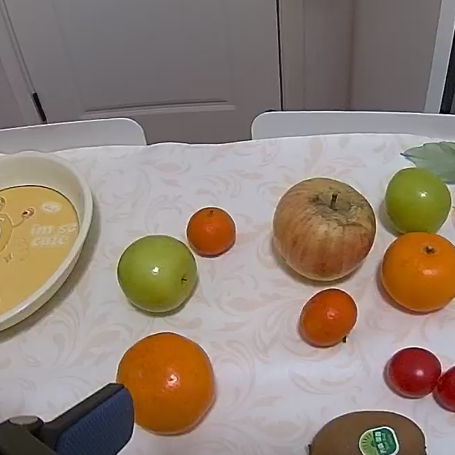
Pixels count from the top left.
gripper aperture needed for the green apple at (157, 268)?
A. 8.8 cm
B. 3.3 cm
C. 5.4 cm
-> C. 5.4 cm
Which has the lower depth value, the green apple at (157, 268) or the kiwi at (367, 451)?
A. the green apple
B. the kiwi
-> B. the kiwi
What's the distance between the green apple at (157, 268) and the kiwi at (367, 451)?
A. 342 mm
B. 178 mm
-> B. 178 mm
